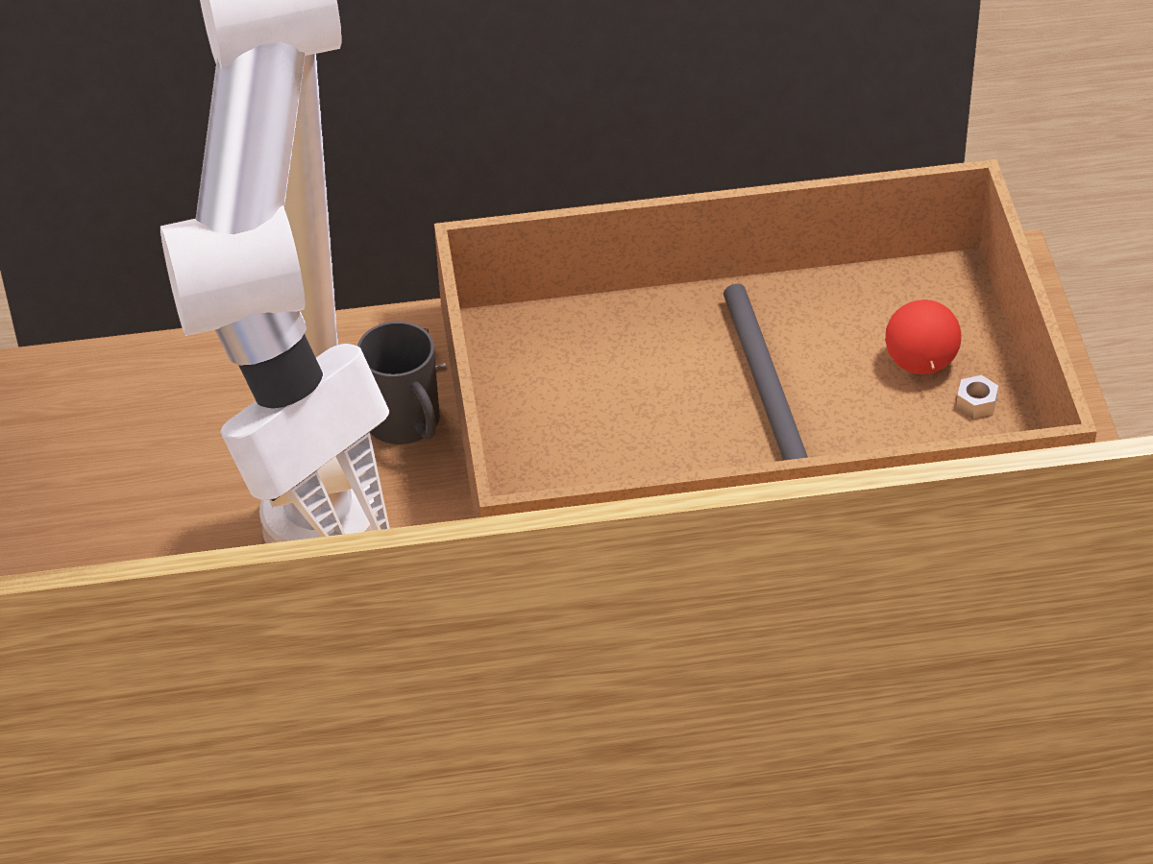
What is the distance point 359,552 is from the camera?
2.287 metres

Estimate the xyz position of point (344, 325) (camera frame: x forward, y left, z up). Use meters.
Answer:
(3.043, 0.248, 0.113)

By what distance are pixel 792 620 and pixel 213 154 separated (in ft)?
2.087

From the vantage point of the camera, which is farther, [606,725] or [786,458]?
[786,458]

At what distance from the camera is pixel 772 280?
3.069 m

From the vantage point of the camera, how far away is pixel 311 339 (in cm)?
255.6

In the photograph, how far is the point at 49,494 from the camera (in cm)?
288.7

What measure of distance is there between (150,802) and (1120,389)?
1.836 meters

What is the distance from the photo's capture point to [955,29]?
3344mm

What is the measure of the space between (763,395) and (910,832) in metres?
0.495

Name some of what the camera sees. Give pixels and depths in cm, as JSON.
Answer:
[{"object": "mug", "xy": [404, 380], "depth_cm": 285.6}]

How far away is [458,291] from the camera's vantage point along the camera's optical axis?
303.1cm

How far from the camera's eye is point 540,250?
3004 millimetres

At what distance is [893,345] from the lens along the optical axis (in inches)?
115.43

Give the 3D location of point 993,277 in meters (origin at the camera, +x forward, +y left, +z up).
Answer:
(3.046, -0.446, 0.165)

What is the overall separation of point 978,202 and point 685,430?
42.0cm

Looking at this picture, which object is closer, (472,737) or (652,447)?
(472,737)
